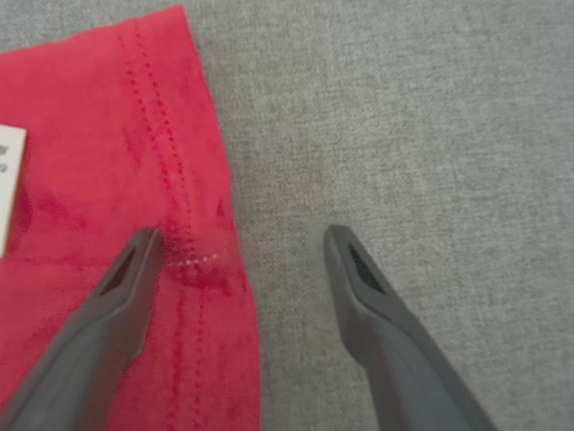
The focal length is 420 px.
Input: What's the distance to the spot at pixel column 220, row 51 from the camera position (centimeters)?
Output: 10.8 centimeters.
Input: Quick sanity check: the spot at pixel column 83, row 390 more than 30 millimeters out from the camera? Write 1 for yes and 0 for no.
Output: 1
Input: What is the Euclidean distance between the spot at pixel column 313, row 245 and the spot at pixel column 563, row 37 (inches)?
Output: 3.4 inches.
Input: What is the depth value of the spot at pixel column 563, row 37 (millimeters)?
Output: 112 millimeters.
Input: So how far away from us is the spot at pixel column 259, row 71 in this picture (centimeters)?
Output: 10.8 centimeters.
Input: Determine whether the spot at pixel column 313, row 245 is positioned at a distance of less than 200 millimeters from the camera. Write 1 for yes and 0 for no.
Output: 1
